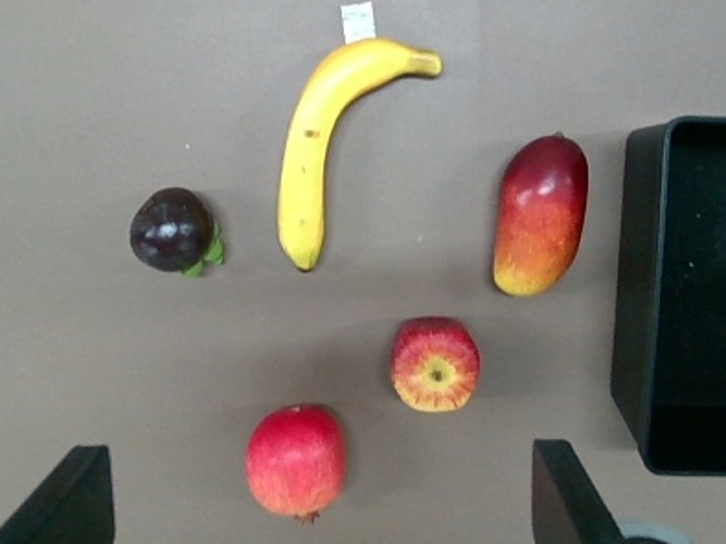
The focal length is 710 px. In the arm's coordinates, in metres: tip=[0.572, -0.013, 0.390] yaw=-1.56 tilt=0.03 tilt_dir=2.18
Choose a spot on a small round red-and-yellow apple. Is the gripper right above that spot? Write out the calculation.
Small round red-and-yellow apple: at (432, 351)
Going straight down, the gripper lands at: (372, 215)
Error right in the picture: about 0.042 m
Error up in the picture: about -0.089 m
Picture right, in the arm's axes = (cos(yaw), sin(yaw)) = (cos(-1.56), sin(-1.56)) = (0.011, -1.000)
Picture up, in the arm's axes = (-sin(yaw), cos(yaw)) = (1.000, 0.011)
Move = error right * picture right + error up * picture up = 0.042 * (0.011, -1.000) + (-0.089) * (1.000, 0.011) = (-0.089, -0.043) m
New position = tip + move = (0.572, -0.013) + (-0.089, -0.043) = (0.483, -0.056) m
Length of the move = sqrt((-0.089)^2 + (-0.043)^2) = 0.099 m
Lined up (within 0.02 m)? 0.099 >= 0.02, so no
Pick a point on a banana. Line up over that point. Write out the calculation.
Banana: at (368, 63)
Going straight down, the gripper lands at: (372, 215)
Error right in the picture: about 0.000 m
Error up in the picture: about 0.116 m
Picture right, in the arm's axes = (cos(yaw), sin(yaw)) = (cos(-1.56), sin(-1.56)) = (0.011, -1.000)
Picture up, in the arm's axes = (-sin(yaw), cos(yaw)) = (1.000, 0.011)
Move = error right * picture right + error up * picture up = 0.000 * (0.011, -1.000) + 0.116 * (1.000, 0.011) = (0.116, 0.001) m
New position = tip + move = (0.572, -0.013) + (0.116, 0.001) = (0.688, -0.012) m
Length of the move = sqrt(0.116^2 + 0.001^2) = 0.116 m
Lined up to begin with (within 0.02 m)? 0.116 >= 0.02, so no
